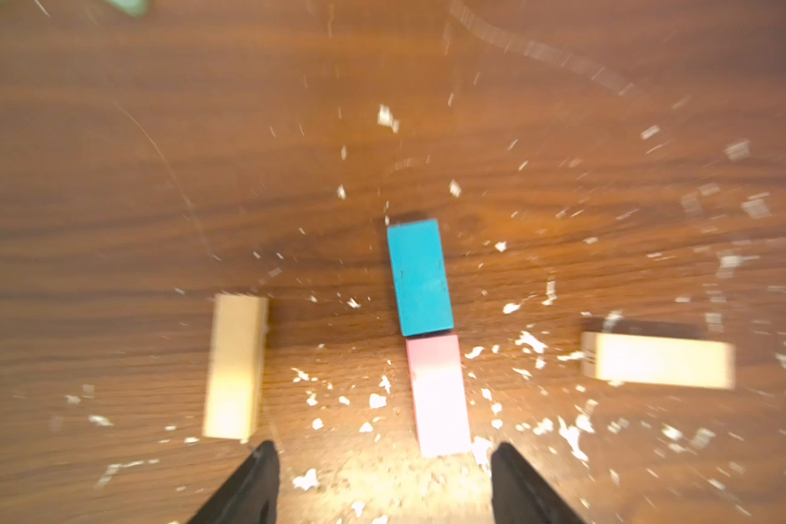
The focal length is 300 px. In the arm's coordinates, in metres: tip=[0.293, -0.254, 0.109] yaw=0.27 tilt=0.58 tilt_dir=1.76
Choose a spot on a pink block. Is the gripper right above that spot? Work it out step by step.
Pink block: pixel (433, 353)
Going straight down, the gripper lands at: (372, 376)
Offset right in the image: about 0.033 m
Offset up in the image: about 0.015 m
Image right, in the arm's axes = (cos(yaw), sin(yaw)) = (cos(0.27), sin(0.27)) = (0.964, 0.267)
Image up, in the arm's axes = (-sin(yaw), cos(yaw)) = (-0.267, 0.964)
Move = offset right * image right + offset up * image up = 0.033 * (0.964, 0.267) + 0.015 * (-0.267, 0.964) = (0.028, 0.023) m
Target = tip + move = (0.293, -0.254) + (0.028, 0.023) = (0.321, -0.231) m
Distance to move = sqrt(0.028^2 + 0.023^2) = 0.036 m
Lined up (within 0.02 m)? 0.036 >= 0.02, so no
